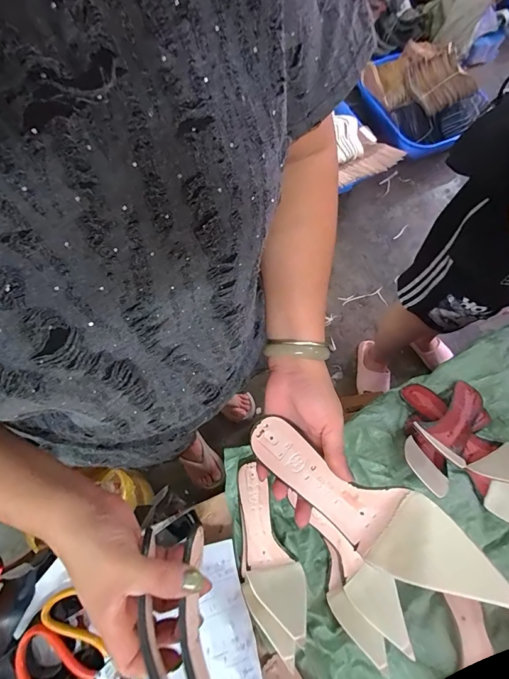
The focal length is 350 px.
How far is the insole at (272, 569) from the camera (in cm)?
49.9
